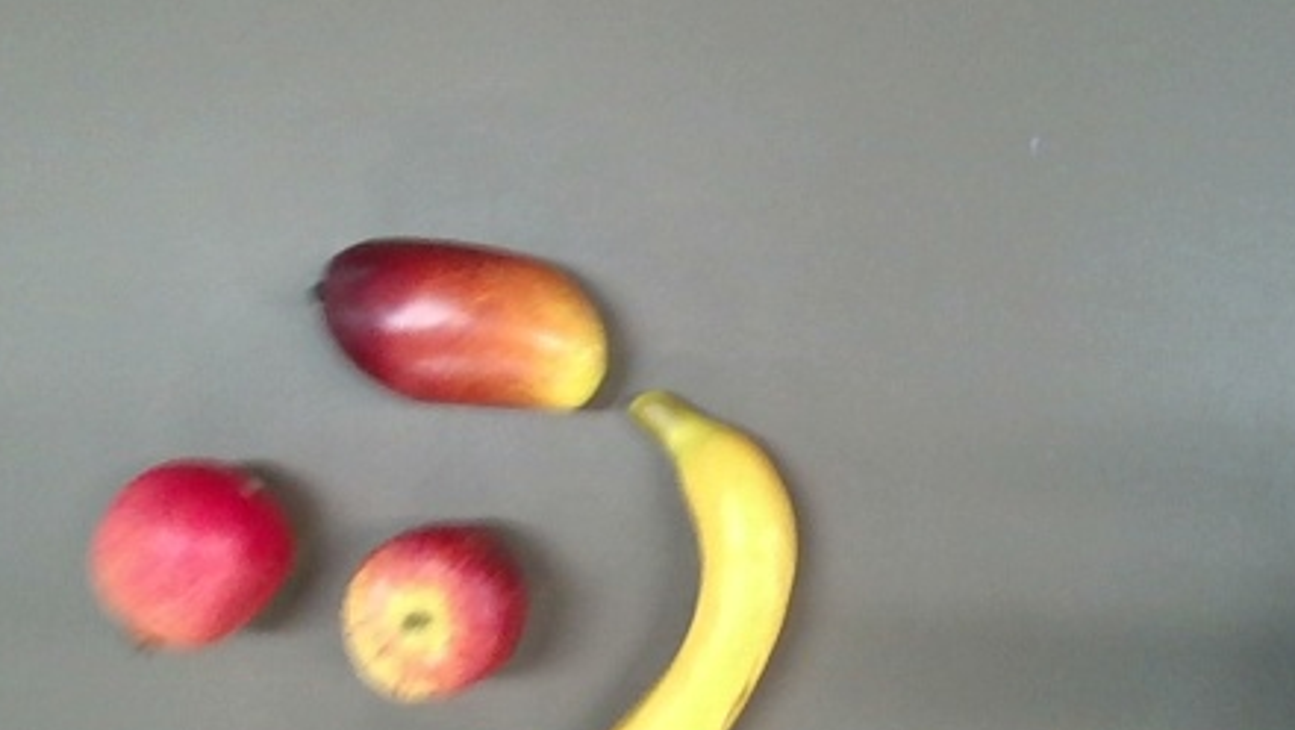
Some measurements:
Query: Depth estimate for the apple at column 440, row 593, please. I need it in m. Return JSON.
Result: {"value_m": 0.443}
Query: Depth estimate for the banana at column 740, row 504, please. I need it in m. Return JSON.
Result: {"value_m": 0.450}
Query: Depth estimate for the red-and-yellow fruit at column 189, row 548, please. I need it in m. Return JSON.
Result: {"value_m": 0.458}
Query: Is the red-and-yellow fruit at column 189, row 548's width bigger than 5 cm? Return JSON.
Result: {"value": true}
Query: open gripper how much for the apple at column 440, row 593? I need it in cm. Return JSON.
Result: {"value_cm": 7.6}
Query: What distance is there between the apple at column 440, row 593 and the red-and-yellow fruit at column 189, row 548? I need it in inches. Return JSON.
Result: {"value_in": 4.1}
